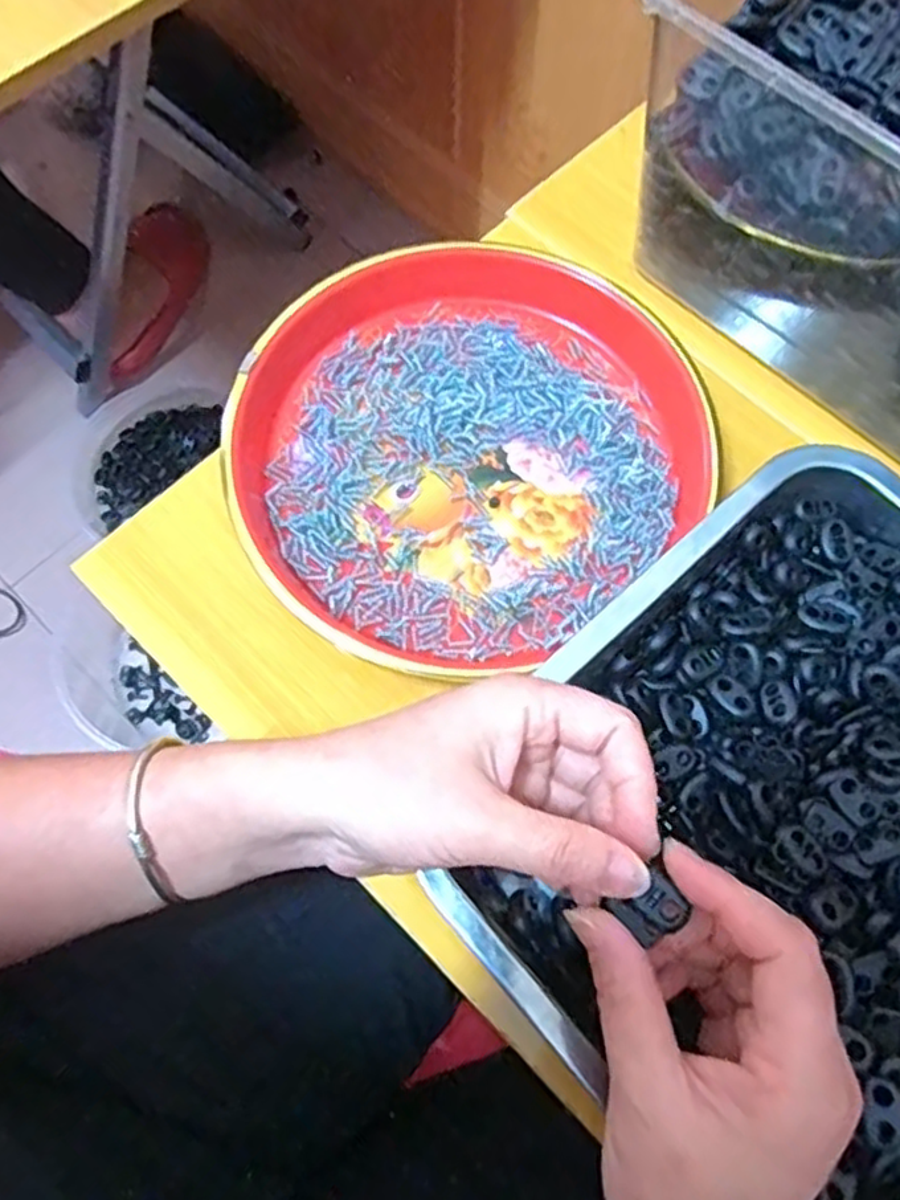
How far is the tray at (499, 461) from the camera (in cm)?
38.6
